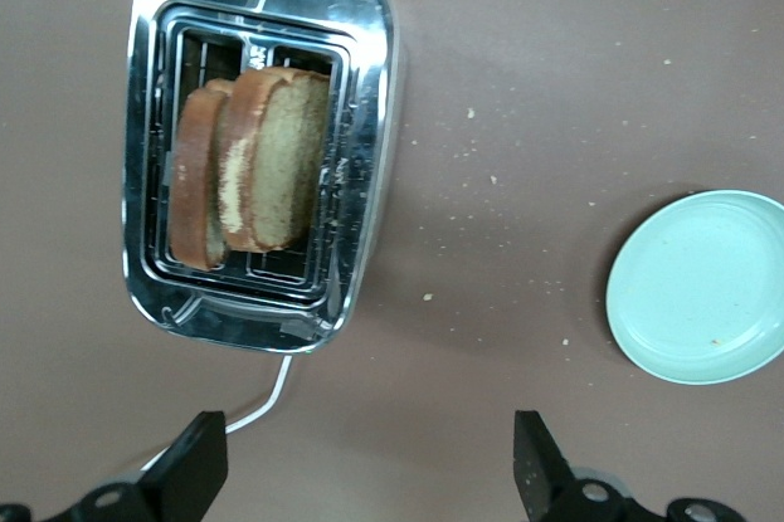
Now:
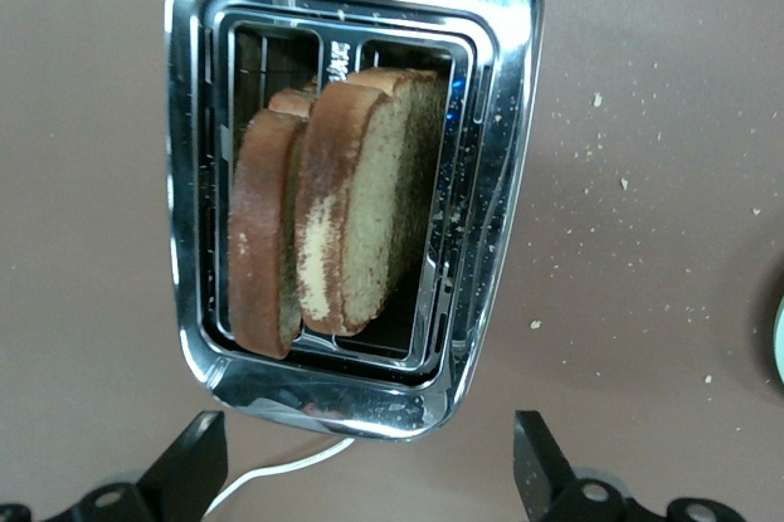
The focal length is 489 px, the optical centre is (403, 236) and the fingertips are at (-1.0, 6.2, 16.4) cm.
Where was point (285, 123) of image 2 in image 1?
[215, 95]
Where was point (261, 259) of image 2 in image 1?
[194, 184]
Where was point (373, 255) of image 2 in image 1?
[278, 197]
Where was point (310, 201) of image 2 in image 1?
[229, 143]
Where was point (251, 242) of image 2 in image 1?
[188, 171]
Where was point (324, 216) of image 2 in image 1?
[238, 153]
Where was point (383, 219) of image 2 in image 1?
[286, 172]
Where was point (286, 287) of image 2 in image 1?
[212, 213]
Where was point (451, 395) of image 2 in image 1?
[339, 312]
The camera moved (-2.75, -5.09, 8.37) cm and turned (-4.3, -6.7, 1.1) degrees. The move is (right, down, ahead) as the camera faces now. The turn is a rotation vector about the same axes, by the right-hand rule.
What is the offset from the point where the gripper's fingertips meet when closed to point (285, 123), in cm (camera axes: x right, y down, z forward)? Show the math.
Same point in image 1: (215, 95)
Lens distortion: small
Corrected for the turn = (215, 95) rotated by (4.3, 6.7, -1.1) degrees = (272, 64)
Shift in y = 64 − 123 = -59 px
Pixels from centre = 64 − 236 = -172 px
Depth = (focal length × move down − pixels from centre × move ahead) / shift = (489 × (-5.09) − (-172) × 8.37) / (-59) = (-2489.01 − (-1439.64)) / (-59) = -1049.37 / (-59) = 17.8 cm
Right of the camera = (x − centre x) × depth / focal length = (285 − 403) × 17.8 / 489 = -4.3 cm
Down from the camera = (y − centre y) × depth / focal length = (123 − 236) × 17.8 / 489 = -4.1 cm
Offset = (right, down, depth) − fingertips = (-4.3, -4.1, 17.8) − (-1.0, 6.2, 16.4) = (-3.3, -10.3, 1.4) cm
If I closed now, would that point be between the fingertips? no
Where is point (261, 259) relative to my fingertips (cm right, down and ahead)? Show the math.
Same point in image 1: (194, 184)
Lens distortion: small
Corrected for the turn = (194, 184) rotated by (4.3, 6.7, -1.1) degrees = (256, 153)
Shift in y = 153 − 259 = -106 px
Pixels from centre = 153 − 236 = -83 px
Depth = (focal length × move down − pixels from centre × move ahead) / shift = (489 × (-5.09) − (-83) × 8.37) / (-106) = (-2489.01 − (-694.71)) / (-106) = -1794.3 / (-106) = 16.9 cm
Right of the camera = (x − centre x) × depth / focal length = (261 − 403) × 16.9 / 489 = -4.9 cm
Down from the camera = (y − centre y) × depth / focal length = (259 − 236) × 16.9 / 489 = 0.8 cm
Offset = (right, down, depth) − fingertips = (-4.9, 0.8, 16.9) − (-1.0, 6.2, 16.4) = (-3.9, -5.4, 0.5) cm
If I closed now, would that point be between the fingertips? no
